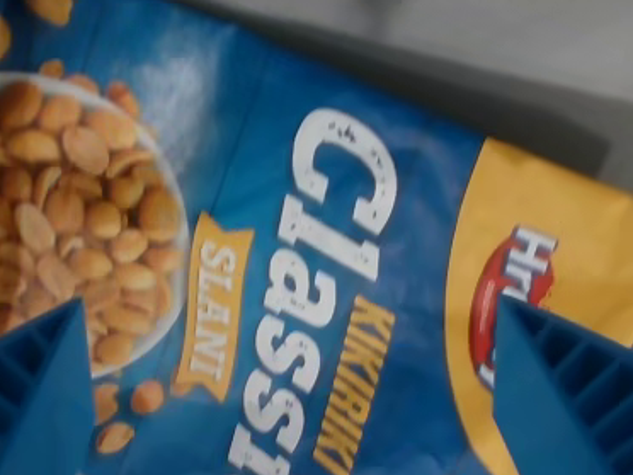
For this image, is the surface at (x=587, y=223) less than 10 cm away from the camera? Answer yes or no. no
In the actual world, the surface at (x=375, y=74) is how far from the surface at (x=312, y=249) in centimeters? 4.9
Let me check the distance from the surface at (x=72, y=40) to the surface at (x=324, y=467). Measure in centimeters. 13.2
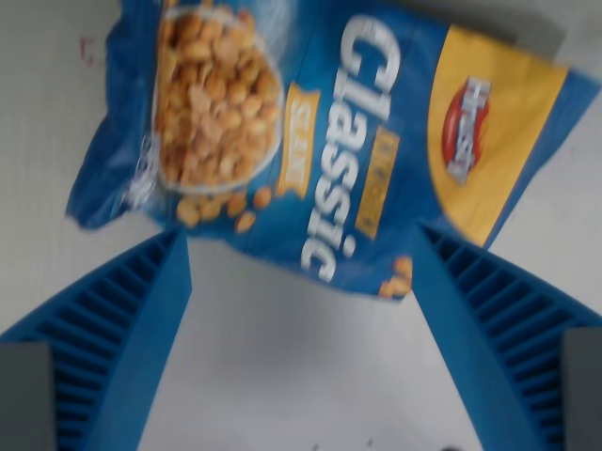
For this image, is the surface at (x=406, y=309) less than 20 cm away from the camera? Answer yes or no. no
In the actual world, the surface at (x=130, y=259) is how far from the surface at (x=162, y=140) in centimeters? 15.7
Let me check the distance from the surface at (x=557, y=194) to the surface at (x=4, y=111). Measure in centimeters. 29.1
